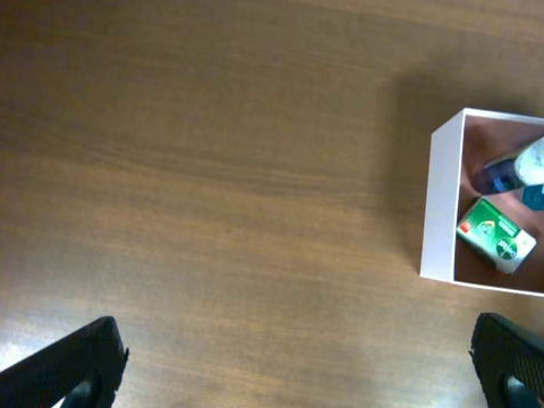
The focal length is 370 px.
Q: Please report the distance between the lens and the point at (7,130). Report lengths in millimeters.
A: around 509 millimeters
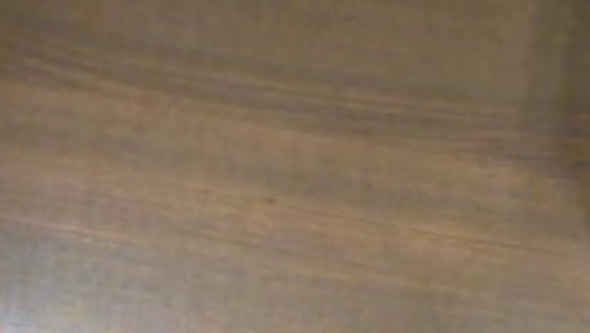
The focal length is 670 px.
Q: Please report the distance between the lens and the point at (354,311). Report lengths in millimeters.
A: around 463 millimeters
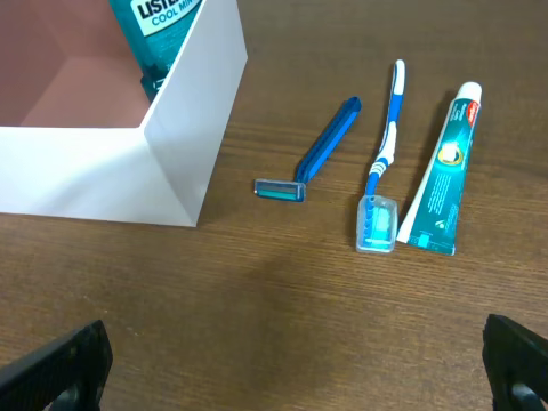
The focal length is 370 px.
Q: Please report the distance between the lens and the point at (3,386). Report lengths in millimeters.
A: around 65 millimeters
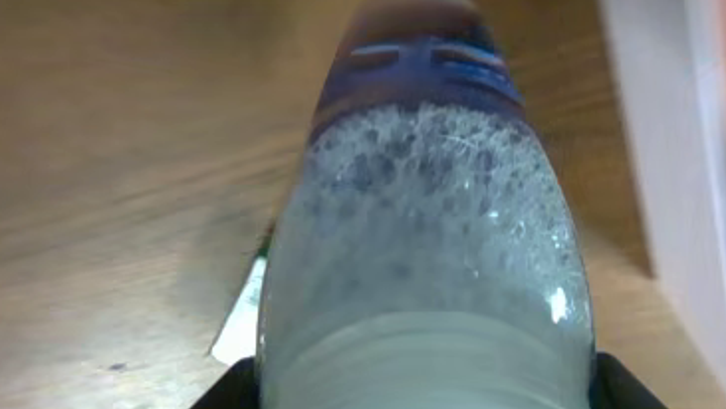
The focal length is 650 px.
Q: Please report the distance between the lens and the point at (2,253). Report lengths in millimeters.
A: around 297 millimeters
